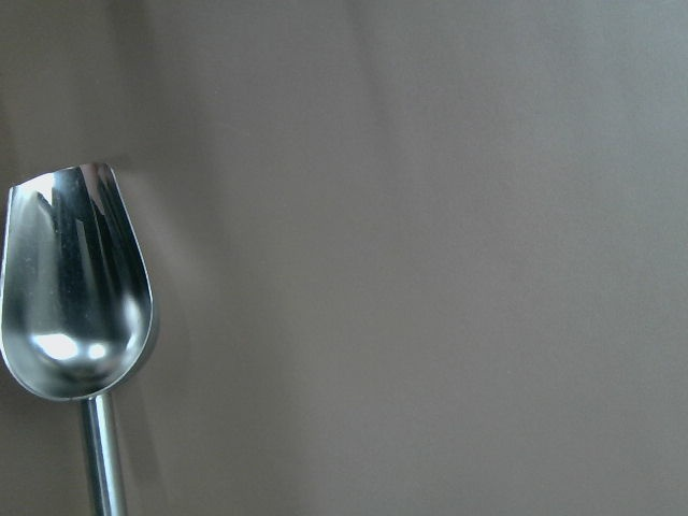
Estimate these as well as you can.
Input: What's the camera's distance to the spot at 577,166?
(A) 31.7 centimeters
(B) 51.7 centimeters
Output: (A)
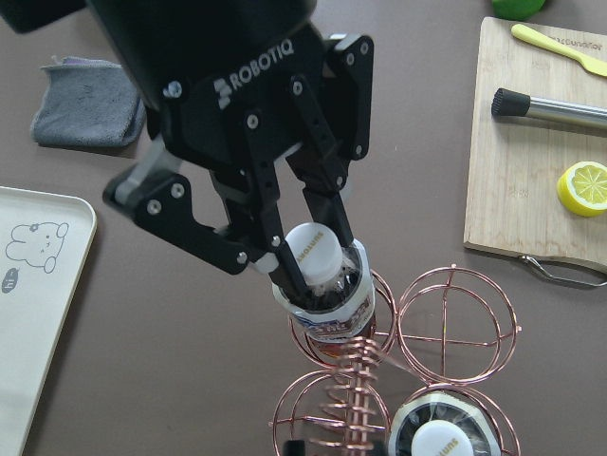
Input: What's the camera's distance to the spot at 592,346?
(A) 10.8 centimeters
(B) 22.2 centimeters
(C) 45.7 centimeters
Output: (C)
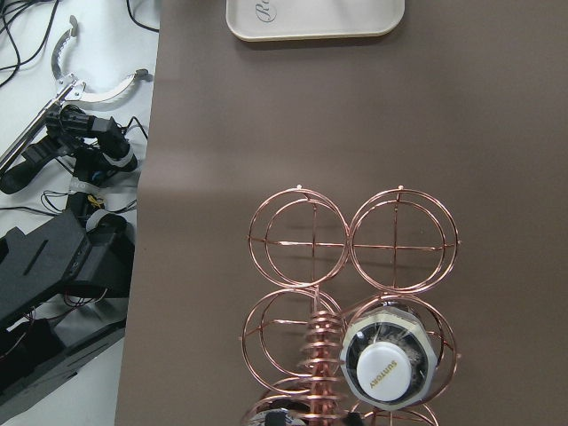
Input: What's the camera's distance to the spot at 462,399?
(A) 44.7 centimeters
(B) 91.1 centimeters
Output: (A)
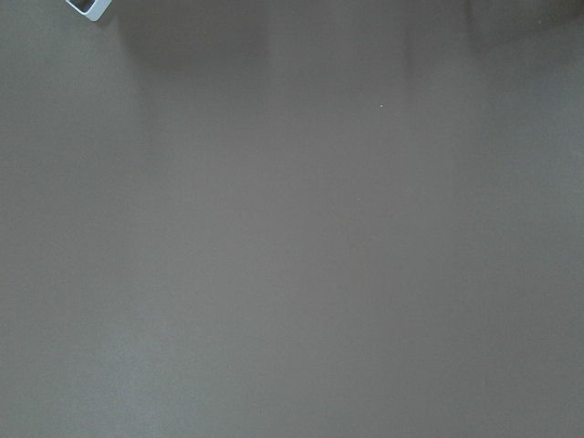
Input: What's the camera's distance to the spot at 490,185?
(A) 11.7 centimeters
(B) 19.4 centimeters
(C) 32.0 centimeters
(D) 52.9 centimeters
Output: (C)
